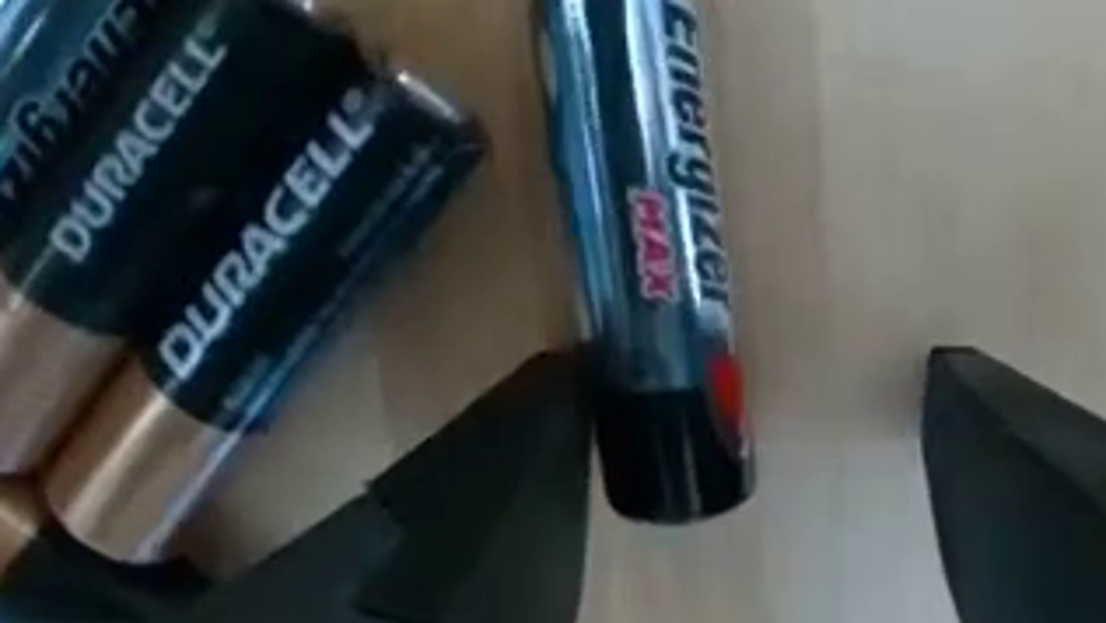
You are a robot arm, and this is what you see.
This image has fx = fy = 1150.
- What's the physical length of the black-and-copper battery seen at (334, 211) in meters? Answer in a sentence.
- The overall length of the black-and-copper battery seen at (334, 211) works out to 0.048 m.
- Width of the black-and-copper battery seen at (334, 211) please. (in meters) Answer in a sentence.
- From the image, the width of the black-and-copper battery seen at (334, 211) is estimated at 0.012 m.
